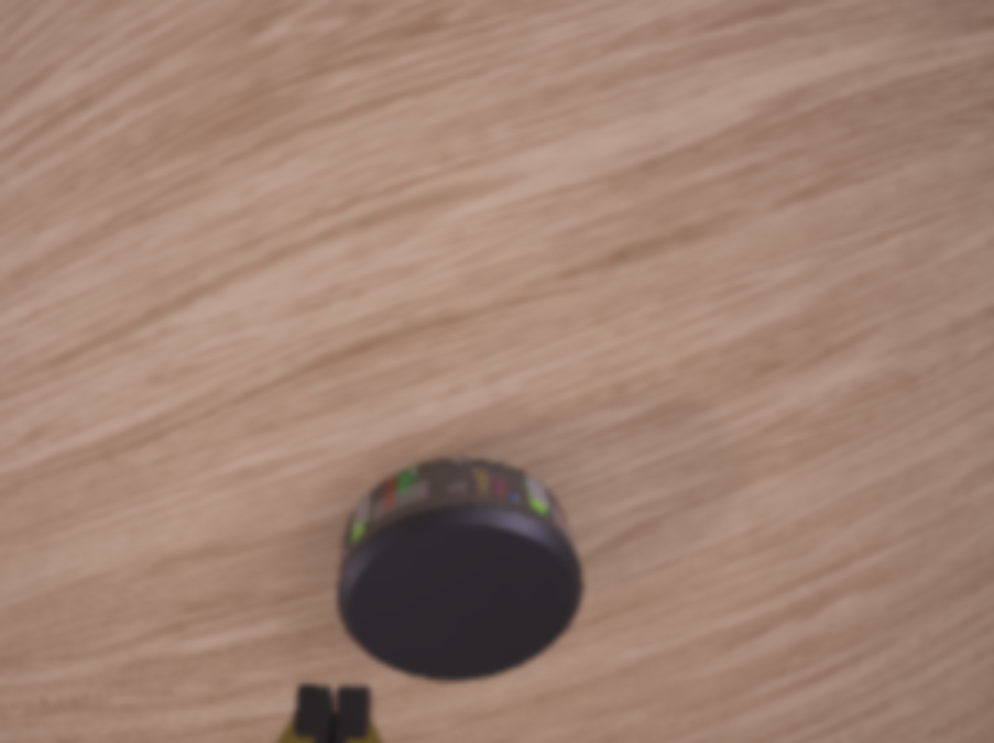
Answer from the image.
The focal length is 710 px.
Report the distance the can lies ahead of the fingertips along the gripper's heading. A rough figure will do. Approximately 8 cm
Should the hand be moved left or right to match up with the can? Right
Is point (549,668) beyond where the jaws end up after a 16 cm advance along their pointing direction? (Y/N) N
Q: lateral offset of point (549,668) from the end effector's fingertips. A rough figure will do. Right 8 cm
